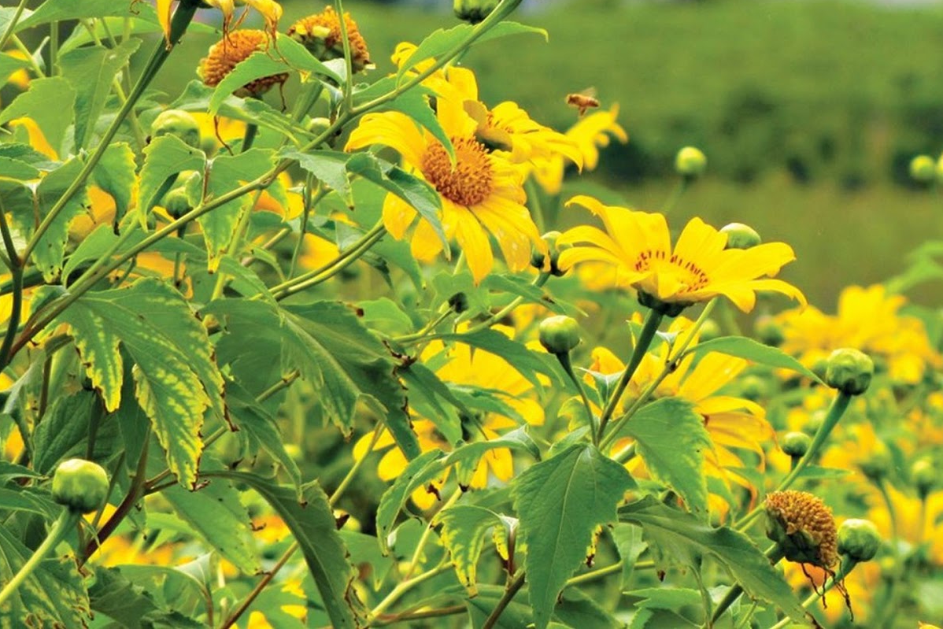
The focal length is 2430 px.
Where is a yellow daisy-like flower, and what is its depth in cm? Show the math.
Pixel: (676, 259)
Edges: (560, 236), (802, 294)
Span in pixels = √((802 - 560)² + (294 - 236)²) = 249 px
Actual span ≈ 10.0 cm
Depth = focal length × actual span / span in pixels = 2430 × 10.0 / 249 = 97.6 cm
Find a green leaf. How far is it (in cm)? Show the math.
Pixel: (156, 362)
Edges: (105, 292), (196, 475)
Span in pixels = √((196 - 105)² + (475 - 292)²) = 204 px
Actual span ≈ 7.5 cm
Depth = focal length × actual span / span in pixels = 2430 × 7.5 / 204 = 89.3 cm
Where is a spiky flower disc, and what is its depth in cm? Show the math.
Pixel: (235, 56)
Edges: (201, 60), (286, 74)
Span in pixels = √((286 - 201)² + (74 - 60)²) = 86 px
Actual span ≈ 3.5 cm
Depth = focal length × actual span / span in pixels = 2430 × 3.5 / 86 = 98.9 cm
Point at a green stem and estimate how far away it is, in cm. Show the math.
Pixel: (120, 118)
Edges: (30, 251), (194, 5)
Span in pixels = √((194 - 30)² + (251 - 5)²) = 296 px
Actual span ≈ 11.0 cm
Depth = focal length × actual span / span in pixels = 2430 × 11.0 / 296 = 90.3 cm
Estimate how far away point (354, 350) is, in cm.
92.2
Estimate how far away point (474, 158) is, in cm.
98.2
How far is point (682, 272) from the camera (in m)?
0.966
